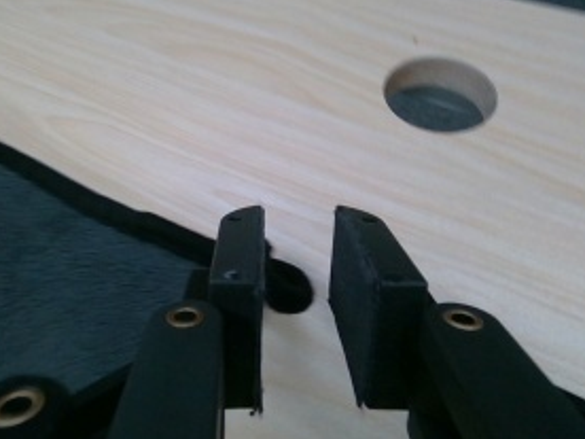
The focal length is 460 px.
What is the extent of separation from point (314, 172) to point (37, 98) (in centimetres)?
14.9

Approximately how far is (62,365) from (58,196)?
0.07 metres

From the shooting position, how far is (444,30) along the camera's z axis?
0.801 ft

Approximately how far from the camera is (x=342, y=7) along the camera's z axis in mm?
257

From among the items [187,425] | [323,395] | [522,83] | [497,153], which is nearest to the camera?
[187,425]

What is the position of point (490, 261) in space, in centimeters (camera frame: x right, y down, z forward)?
(7.1, 1.5, 17.3)

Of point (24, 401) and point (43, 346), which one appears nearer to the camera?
point (24, 401)

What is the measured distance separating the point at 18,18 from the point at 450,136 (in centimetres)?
25.6

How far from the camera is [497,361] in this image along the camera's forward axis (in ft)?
0.21

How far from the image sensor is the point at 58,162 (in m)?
0.20

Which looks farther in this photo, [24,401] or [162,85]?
[162,85]

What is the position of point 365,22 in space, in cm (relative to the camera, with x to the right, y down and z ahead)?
(3.9, -10.6, 24.9)

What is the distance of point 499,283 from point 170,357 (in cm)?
13.9

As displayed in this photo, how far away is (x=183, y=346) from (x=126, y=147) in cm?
16.2

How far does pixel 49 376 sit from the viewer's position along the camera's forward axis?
14.4 cm

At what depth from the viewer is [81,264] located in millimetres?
165

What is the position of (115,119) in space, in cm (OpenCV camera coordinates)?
(-8.6, -4.8, 21.5)

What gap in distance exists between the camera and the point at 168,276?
161 mm

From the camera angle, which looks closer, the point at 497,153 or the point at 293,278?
the point at 293,278

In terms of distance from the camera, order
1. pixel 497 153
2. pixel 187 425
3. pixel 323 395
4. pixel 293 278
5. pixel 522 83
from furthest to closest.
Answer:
pixel 522 83
pixel 497 153
pixel 293 278
pixel 323 395
pixel 187 425

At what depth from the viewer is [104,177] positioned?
196 mm

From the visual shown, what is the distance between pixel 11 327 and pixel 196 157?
0.10 m

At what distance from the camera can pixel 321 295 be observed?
16.7 centimetres
